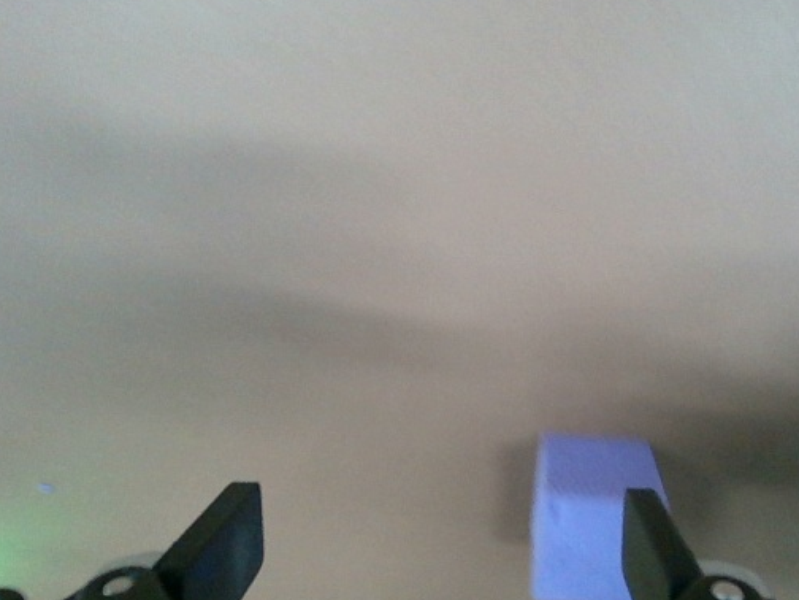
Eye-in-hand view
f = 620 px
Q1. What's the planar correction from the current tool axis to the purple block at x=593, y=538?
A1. 2.5 in right, then 2.6 in down

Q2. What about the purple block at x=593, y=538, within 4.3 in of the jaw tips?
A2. no

